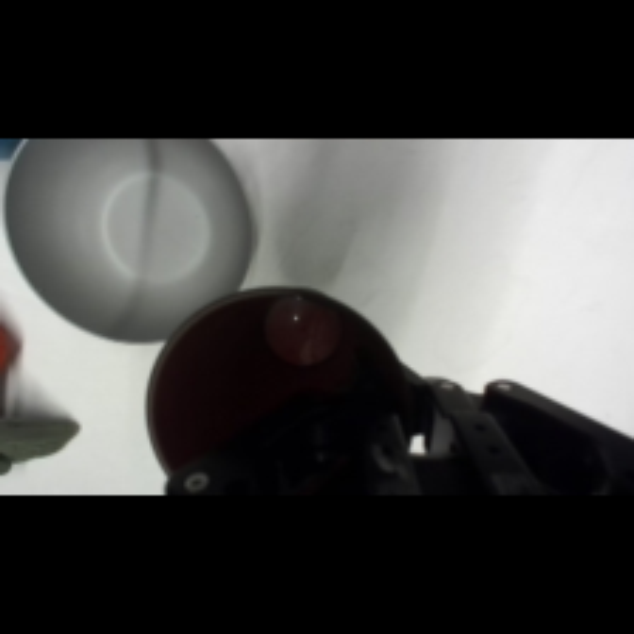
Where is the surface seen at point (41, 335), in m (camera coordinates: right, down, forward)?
(-0.260, 0.013, 0.322)

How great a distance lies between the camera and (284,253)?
1.074 ft

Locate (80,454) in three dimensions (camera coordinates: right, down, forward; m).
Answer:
(-0.244, 0.137, 0.351)

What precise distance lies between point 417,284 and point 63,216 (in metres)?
0.320

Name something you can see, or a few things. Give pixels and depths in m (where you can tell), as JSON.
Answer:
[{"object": "bowl", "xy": [131, 233], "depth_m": 0.307}, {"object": "cup", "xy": [270, 375]}]

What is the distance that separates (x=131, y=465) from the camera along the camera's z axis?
36.0 centimetres

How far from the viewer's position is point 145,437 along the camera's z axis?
35.4 cm

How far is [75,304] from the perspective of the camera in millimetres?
275

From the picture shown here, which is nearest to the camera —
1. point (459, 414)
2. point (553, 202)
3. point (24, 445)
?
point (459, 414)

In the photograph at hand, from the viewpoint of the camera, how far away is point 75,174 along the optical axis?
274mm

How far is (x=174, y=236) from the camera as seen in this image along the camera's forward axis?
0.312 m

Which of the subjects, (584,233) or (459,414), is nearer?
(459,414)

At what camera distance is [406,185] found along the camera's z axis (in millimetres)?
326

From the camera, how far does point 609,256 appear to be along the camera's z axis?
36.6cm

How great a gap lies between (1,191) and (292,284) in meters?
0.241

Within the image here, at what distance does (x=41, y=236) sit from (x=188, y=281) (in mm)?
112

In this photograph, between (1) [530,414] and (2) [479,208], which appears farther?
(2) [479,208]

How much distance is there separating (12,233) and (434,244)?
0.351 metres
